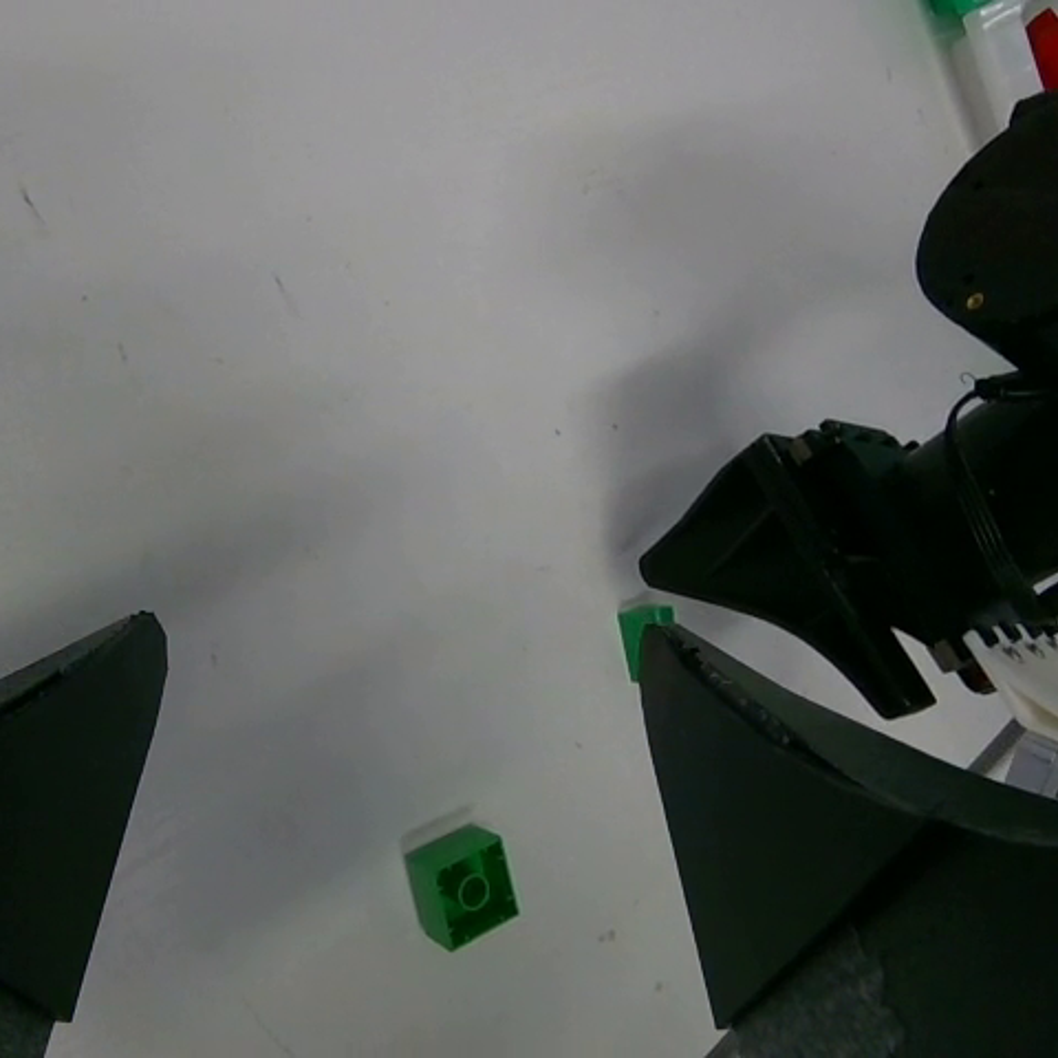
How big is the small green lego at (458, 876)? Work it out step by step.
Actual span ≈ 3.8 cm
Edge pixels: (441, 838), (485, 934)
Span in the image = √((485 - 441)² + (934 - 838)²) = 106 px
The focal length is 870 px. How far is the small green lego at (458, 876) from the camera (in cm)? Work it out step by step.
Depth = focal length × actual span / span in the image = 870 × 3.8 / 106 = 31.2 cm
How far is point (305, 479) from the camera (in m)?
0.32
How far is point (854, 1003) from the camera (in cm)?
7.6
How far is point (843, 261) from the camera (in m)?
0.49
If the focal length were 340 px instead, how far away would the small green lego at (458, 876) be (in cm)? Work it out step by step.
Depth = focal length × actual span / span in the image = 340 × 3.8 / 106 = 12.2 cm
